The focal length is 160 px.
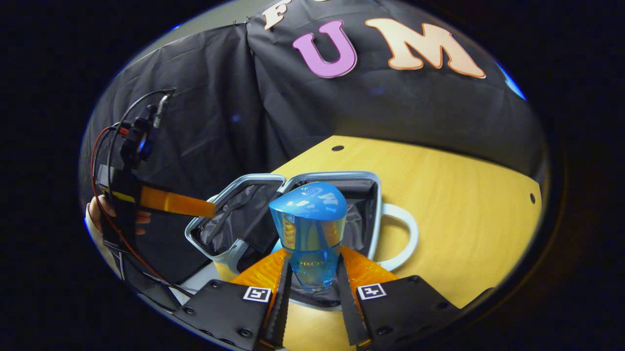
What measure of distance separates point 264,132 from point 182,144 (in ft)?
1.89

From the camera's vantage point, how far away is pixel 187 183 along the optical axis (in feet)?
2.22

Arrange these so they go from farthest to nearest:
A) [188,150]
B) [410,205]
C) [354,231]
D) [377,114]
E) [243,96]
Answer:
[243,96] → [188,150] → [377,114] → [410,205] → [354,231]

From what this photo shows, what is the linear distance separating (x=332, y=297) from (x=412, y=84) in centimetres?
68.5

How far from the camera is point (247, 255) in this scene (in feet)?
0.79

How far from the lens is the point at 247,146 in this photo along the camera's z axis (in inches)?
37.86

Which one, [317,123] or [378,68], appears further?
[317,123]

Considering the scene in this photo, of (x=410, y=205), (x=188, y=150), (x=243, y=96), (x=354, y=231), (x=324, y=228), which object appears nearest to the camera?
(x=324, y=228)

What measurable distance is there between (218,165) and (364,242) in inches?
36.10

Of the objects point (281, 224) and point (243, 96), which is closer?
point (281, 224)

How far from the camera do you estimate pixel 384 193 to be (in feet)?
1.26

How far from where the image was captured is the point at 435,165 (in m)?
0.41

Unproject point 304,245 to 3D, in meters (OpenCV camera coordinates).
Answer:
(-0.004, 0.045, 0.088)

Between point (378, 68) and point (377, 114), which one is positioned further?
point (377, 114)

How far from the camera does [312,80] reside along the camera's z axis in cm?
64.0

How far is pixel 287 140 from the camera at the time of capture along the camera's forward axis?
3.510ft

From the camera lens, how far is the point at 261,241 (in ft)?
0.90

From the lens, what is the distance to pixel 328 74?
1.833 feet

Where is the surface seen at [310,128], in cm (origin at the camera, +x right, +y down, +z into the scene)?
(-0.7, -34.3, 87.7)

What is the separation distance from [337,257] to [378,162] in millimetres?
476

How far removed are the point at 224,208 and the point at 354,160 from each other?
1.542ft

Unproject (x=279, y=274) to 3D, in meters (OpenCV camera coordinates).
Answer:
(-0.022, 0.073, 0.089)

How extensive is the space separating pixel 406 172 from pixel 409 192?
0.10 m
